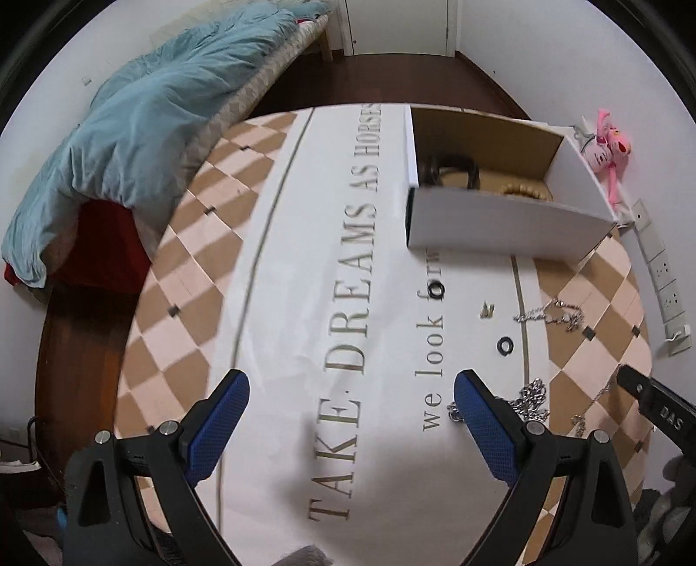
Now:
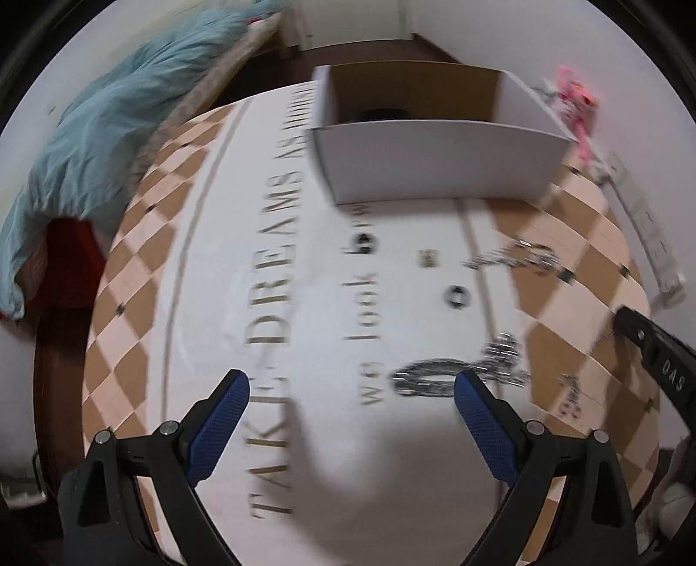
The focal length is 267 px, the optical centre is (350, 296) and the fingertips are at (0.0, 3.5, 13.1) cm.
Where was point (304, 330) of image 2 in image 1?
[379, 361]
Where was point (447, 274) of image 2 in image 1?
[498, 325]
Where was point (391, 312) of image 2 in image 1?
[452, 353]
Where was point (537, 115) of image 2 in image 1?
[590, 189]
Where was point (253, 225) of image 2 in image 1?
[329, 253]
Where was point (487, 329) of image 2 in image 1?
[525, 375]
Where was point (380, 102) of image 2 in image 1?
[449, 149]
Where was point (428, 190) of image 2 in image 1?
[491, 248]
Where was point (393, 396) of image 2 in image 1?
[448, 423]
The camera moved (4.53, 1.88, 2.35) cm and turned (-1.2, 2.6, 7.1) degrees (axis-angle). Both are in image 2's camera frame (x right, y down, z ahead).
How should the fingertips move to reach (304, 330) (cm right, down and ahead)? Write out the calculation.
Match in image 1: (379, 361)
Lens distortion: small
Without the rotation = (379, 361) rotated by (1.2, -2.6, -7.1) degrees = (374, 352)
Shift in x = 374 - 304 = 70 px
Pixels from centre = 374 - 350 = 24 px
Depth = (focal length · move right - pixels from centre · move ahead) / shift = (267 · 4.53 - 24 · 2.35) / 70 = (1209.51 - 56.4) / 70 = 1153.11 / 70 = 16.5 cm
Right of the camera = (x - centre x) · depth / focal length = (304 - 350) · 16.5 / 267 = -2.8 cm
Down from the camera = (y - centre y) · depth / focal length = (330 - 296) · 16.5 / 267 = 2.1 cm
Offset = (right, down, depth) - fingertips = (-2.8, 2.1, 16.5) - (0.0, 3.5, 13.1) = (-2.8, -1.4, 3.4) cm
Would the fingertips close on that exact spot? no
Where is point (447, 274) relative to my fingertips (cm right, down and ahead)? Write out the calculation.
Match in image 1: (498, 325)
Lens distortion: too large to triangulate
Estimated depth ≈ 16.3 cm
Right of the camera ≈ 6.2 cm
Down from the camera ≈ -1.4 cm
Offset = (right, down, depth) - fingertips = (6.2, -1.4, 16.3) - (0.0, 3.5, 13.1) = (6.2, -4.9, 3.2) cm
Would the fingertips close on that exact spot? no
